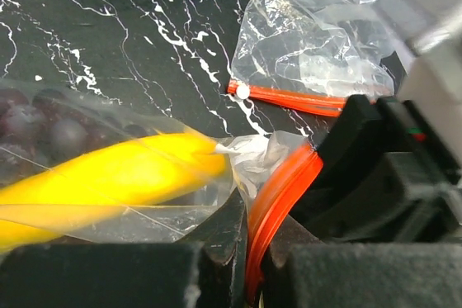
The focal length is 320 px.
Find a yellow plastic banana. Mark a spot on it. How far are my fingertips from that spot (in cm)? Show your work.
Where the fingertips would meet: pixel (254, 188), depth ≈ 14.9 cm
Yellow plastic banana: pixel (153, 169), depth ≈ 21.7 cm
Ahead = object depth − fingertip depth = 21.7 − 14.9 = 6.8 cm
Right of the fingertips ≈ -6.9 cm
Down from the fingertips ≈ -0.4 cm
Straight-line distance = √(ahead² + right² + down²) = √(6.8² + (-6.9)² + (-0.4)²) = 9.7 cm
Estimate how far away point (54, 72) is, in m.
0.253
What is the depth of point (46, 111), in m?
0.239
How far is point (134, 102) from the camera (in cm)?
28.7
